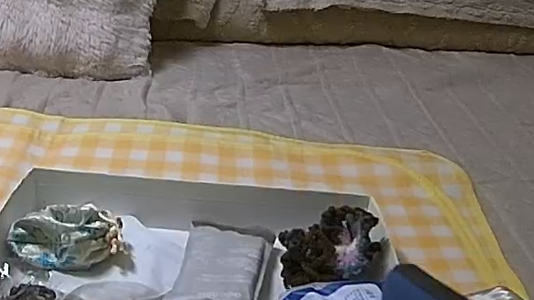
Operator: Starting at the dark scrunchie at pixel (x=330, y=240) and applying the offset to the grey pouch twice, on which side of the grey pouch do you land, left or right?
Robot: Left
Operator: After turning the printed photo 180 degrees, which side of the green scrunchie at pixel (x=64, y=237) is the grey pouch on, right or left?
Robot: Left
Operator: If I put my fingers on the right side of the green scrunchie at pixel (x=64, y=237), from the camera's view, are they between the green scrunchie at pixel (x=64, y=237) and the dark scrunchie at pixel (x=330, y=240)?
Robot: Yes
